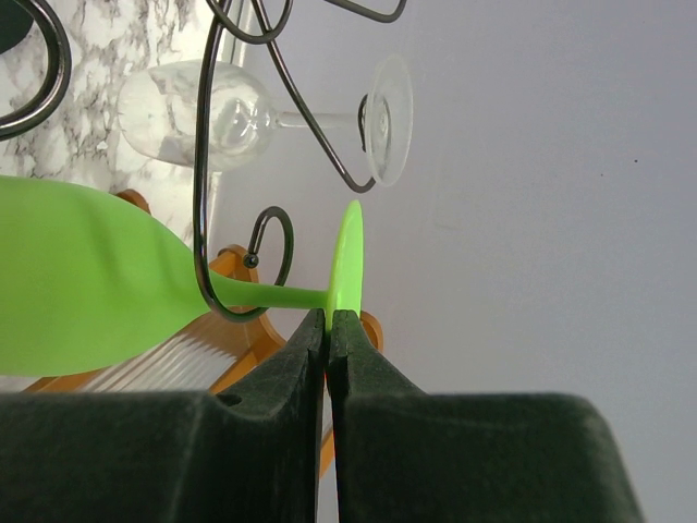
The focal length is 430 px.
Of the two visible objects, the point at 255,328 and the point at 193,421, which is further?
the point at 255,328

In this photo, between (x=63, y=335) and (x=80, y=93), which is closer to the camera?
(x=63, y=335)

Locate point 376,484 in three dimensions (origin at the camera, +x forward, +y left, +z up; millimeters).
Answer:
(32, -2, -17)

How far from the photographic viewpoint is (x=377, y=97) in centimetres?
22.8

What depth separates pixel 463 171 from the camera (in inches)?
18.84

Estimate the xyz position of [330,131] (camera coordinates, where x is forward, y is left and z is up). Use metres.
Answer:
(0.545, 0.026, 0.168)

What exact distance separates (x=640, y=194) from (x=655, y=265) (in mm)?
69

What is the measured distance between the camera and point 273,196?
57.7 centimetres

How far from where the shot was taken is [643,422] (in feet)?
1.334

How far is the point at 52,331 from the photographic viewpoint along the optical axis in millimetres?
141

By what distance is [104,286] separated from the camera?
0.471ft

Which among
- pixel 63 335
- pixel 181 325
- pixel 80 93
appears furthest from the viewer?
pixel 80 93

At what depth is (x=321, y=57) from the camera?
55.1cm

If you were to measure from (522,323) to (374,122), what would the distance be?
12.32 inches

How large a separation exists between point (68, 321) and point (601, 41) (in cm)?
50.7

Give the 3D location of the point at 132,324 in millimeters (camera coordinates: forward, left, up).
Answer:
(151, 77, -21)

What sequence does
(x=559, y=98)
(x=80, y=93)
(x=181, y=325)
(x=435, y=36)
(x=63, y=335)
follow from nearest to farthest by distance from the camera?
(x=63, y=335) → (x=181, y=325) → (x=80, y=93) → (x=559, y=98) → (x=435, y=36)

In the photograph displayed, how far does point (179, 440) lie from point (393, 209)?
19.27 inches

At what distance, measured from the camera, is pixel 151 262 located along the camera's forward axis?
15.2 cm

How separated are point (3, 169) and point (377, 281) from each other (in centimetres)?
37.8

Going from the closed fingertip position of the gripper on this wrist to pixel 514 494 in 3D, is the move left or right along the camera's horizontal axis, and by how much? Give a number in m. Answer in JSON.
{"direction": "right", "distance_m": 0.018}

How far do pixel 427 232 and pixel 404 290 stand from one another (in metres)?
0.072

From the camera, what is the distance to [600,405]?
0.421 metres

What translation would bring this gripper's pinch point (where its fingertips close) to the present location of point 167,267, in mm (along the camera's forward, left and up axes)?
(5, 59, 17)

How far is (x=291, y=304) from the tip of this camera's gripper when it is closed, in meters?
0.018

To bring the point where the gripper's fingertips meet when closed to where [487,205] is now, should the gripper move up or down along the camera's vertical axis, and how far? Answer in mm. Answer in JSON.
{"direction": "up", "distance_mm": 82}

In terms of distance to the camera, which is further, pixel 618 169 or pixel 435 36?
pixel 435 36
